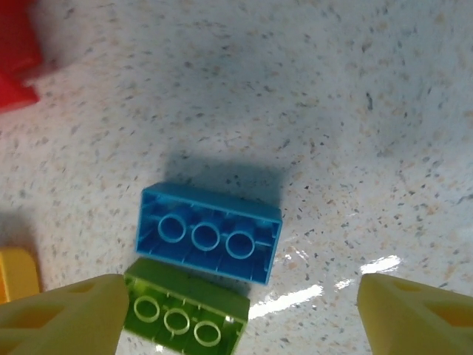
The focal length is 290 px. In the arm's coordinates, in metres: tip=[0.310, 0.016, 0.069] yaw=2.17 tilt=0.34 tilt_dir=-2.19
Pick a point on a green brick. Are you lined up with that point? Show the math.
Green brick: pixel (189, 316)
Spot straight below the gripper: (251, 247)
Error right in the image ≈ -0.030 m
Error up in the image ≈ -0.037 m
Image right, in the arm's axes = (cos(yaw), sin(yaw)) = (cos(2.17), sin(2.17)) = (-0.564, 0.826)
Image up, in the arm's axes = (-sin(yaw), cos(yaw)) = (-0.826, -0.564)
Move = error right * image right + error up * image up = -0.030 * (-0.564, 0.826) + (-0.037) * (-0.826, -0.564) = (0.047, -0.004) m
New position = tip + move = (0.310, 0.016) + (0.047, -0.004) = (0.357, 0.012) m
Distance to move = sqrt(0.047^2 + (-0.004)^2) = 0.047 m
Lined up (within 0.02 m)? 0.047 >= 0.02, so no
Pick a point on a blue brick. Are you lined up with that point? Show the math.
Blue brick: pixel (208, 233)
Spot straight below the gripper: (251, 247)
Error right in the image ≈ -0.020 m
Error up in the image ≈ 0.004 m
Image right, in the arm's axes = (cos(yaw), sin(yaw)) = (cos(2.17), sin(2.17)) = (-0.564, 0.826)
Image up, in the arm's axes = (-sin(yaw), cos(yaw)) = (-0.826, -0.564)
Move = error right * image right + error up * image up = -0.020 * (-0.564, 0.826) + 0.004 * (-0.826, -0.564) = (0.008, -0.019) m
New position = tip + move = (0.310, 0.016) + (0.008, -0.019) = (0.318, -0.003) m
Distance to move = sqrt(0.008^2 + (-0.019)^2) = 0.021 m
Lined up (within 0.02 m)? 0.021 >= 0.02, so no
